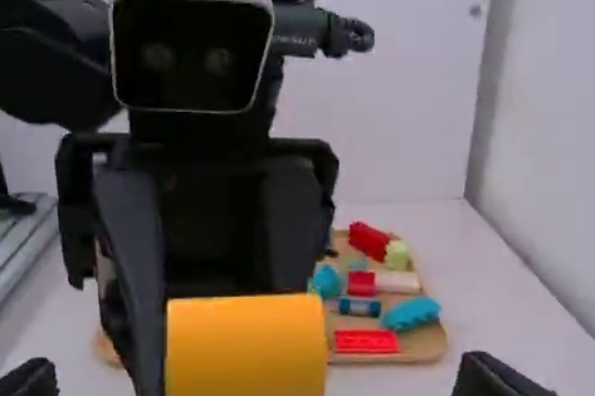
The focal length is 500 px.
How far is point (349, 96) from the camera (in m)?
0.78
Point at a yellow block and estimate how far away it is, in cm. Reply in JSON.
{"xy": [247, 356], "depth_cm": 9.8}
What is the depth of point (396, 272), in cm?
62.3
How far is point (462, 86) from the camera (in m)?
0.77
